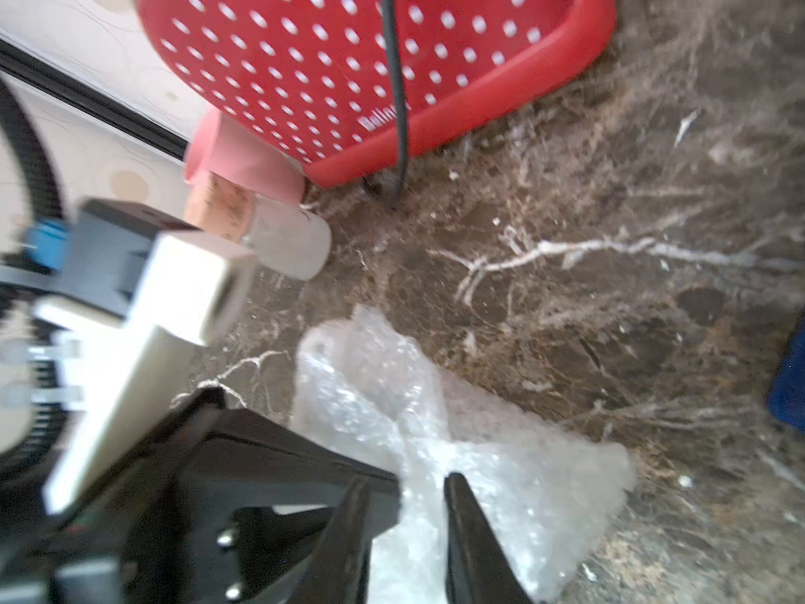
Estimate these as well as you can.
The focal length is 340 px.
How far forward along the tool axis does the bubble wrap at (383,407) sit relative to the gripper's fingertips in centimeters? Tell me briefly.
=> 4.7 centimeters along the approach axis.
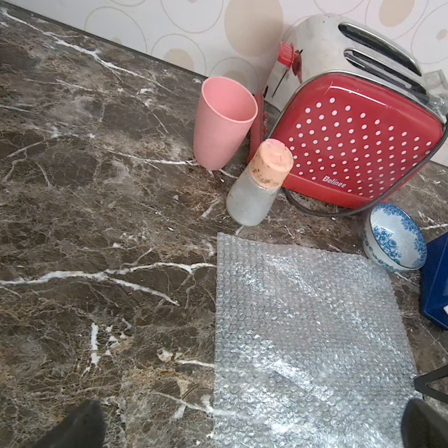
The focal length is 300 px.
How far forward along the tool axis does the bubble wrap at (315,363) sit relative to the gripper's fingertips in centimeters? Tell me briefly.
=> 21.9 centimeters along the approach axis.
